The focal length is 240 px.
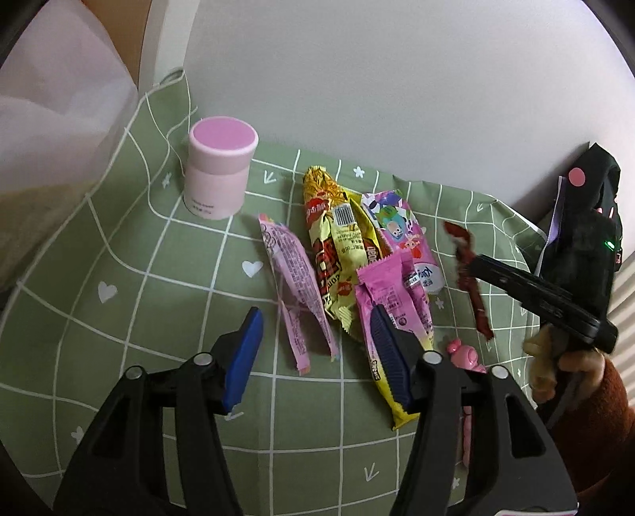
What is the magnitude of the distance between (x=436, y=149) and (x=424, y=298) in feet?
0.624

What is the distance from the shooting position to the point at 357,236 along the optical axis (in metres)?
0.192

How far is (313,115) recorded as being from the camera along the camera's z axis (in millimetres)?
223

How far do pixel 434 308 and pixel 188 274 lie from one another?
0.225 m

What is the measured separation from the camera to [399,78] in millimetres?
183

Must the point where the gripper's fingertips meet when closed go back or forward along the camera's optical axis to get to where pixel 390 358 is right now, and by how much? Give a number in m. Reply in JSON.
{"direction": "back", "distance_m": 0.045}

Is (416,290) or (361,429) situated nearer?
(361,429)

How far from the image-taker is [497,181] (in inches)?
11.02

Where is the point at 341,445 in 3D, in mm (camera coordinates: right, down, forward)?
(17, 125, 123)

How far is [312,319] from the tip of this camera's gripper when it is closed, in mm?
38

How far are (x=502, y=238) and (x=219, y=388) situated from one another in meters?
0.371

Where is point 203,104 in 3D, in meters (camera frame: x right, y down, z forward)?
(-0.117, -0.157, 0.199)

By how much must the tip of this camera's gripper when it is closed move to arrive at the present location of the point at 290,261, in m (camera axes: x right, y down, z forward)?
(-0.017, -0.030, 0.035)

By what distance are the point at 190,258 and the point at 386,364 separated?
138 mm

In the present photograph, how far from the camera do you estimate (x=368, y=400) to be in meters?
0.149

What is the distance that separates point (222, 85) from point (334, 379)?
27.5 centimetres

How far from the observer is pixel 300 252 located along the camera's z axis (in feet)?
0.551

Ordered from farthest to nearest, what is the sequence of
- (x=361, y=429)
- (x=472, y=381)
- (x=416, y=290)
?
(x=416, y=290)
(x=361, y=429)
(x=472, y=381)

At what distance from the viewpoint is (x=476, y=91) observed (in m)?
0.178

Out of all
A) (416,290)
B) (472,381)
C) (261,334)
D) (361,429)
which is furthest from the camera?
(416,290)

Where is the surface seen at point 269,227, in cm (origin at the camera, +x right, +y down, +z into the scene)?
(-3.4, -2.0, 17.4)

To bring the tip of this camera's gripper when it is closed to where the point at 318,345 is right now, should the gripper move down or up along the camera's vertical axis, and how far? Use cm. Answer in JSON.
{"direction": "down", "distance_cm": 2.7}

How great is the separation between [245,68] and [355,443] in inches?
12.64

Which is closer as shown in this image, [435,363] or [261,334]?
[435,363]

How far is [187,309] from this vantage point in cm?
13.5

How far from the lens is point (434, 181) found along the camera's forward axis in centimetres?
28.9

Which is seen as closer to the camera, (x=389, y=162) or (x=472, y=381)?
(x=472, y=381)
